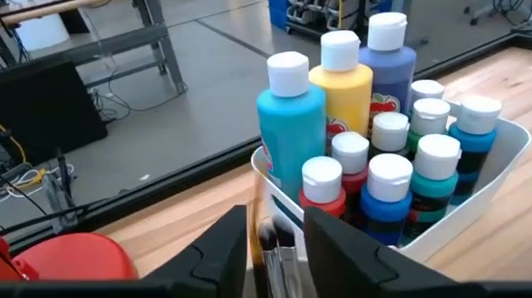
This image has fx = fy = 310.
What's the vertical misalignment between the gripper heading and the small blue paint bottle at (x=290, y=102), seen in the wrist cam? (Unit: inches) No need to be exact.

up by 1 inch

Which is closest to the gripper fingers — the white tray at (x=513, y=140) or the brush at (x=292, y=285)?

the brush

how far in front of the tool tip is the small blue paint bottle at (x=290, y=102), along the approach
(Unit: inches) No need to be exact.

5 inches

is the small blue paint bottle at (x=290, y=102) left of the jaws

no

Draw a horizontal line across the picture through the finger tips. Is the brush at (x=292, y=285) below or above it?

below

